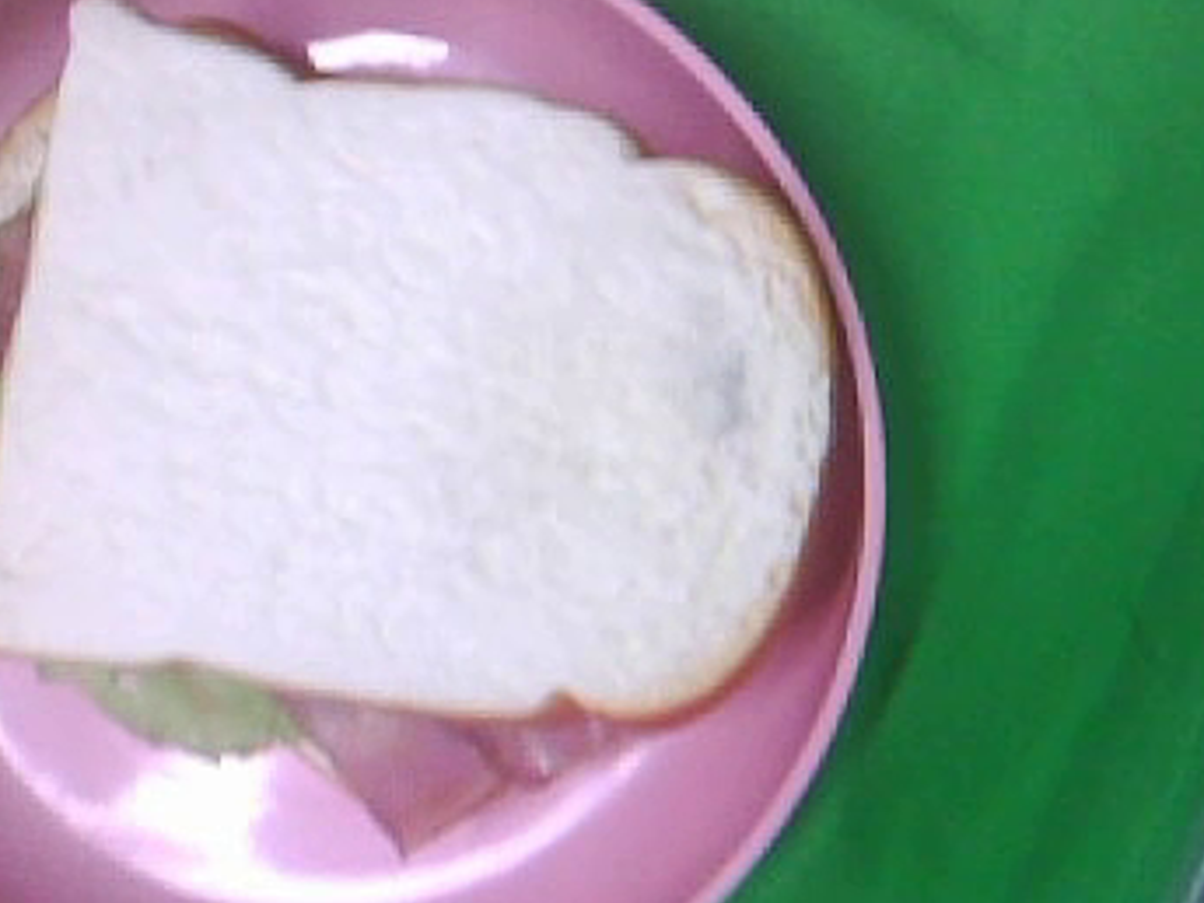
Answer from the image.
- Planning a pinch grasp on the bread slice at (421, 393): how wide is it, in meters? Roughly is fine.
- 0.13 meters.
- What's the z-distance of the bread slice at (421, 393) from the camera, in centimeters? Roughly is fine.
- 28 centimeters.
